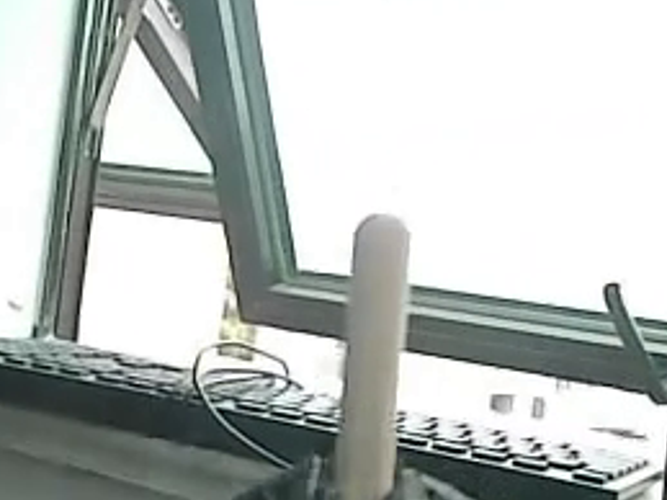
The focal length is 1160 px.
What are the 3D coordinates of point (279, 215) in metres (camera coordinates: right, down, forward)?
(-0.042, -0.027, 0.916)

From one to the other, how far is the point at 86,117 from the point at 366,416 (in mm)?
742

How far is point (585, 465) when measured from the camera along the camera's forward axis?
1.574 feet

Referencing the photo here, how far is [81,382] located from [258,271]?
318mm

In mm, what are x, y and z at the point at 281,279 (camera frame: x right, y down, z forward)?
(-41, 24, 924)

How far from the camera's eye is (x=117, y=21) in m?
0.855

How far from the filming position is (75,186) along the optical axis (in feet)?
2.746

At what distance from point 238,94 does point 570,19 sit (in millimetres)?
265

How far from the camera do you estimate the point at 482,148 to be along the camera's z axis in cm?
84.2

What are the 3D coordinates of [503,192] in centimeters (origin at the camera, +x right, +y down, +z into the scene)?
(12.3, -4.2, 83.7)

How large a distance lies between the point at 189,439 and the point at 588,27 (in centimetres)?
40.3

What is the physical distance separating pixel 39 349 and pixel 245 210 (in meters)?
0.248

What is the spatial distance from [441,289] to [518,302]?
0.213 ft

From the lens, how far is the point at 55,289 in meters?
0.832

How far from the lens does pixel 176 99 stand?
0.915 metres

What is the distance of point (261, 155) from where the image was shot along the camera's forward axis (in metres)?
0.914

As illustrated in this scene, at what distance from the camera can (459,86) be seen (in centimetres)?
84.4

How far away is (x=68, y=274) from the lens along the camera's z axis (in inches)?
33.06
